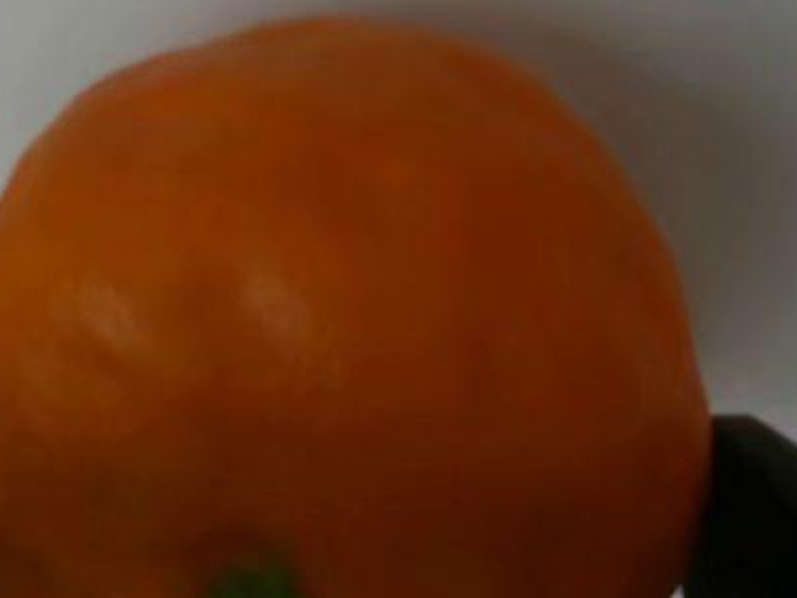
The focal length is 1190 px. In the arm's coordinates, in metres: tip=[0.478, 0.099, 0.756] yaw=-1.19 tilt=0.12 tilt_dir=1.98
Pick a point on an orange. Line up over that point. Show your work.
Orange: pixel (318, 332)
Going straight down, the gripper lands at: (324, 317)
Gap right in the picture: about 0.003 m
Gap up in the picture: about 0.031 m
Picture right, in the arm's axes = (cos(yaw), sin(yaw)) = (cos(-1.19), sin(-1.19)) = (0.372, -0.928)
Picture up, in the arm's axes = (-sin(yaw), cos(yaw)) = (0.928, 0.372)
Move = gap right * picture right + gap up * picture up = 0.003 * (0.372, -0.928) + 0.031 * (0.928, 0.372) = (0.030, 0.009) m
New position = tip + move = (0.478, 0.099) + (0.030, 0.009) = (0.508, 0.108) m
Distance to move = sqrt(0.030^2 + 0.009^2) = 0.031 m
Already lined up (within 0.02 m)? 0.031 >= 0.02, so no
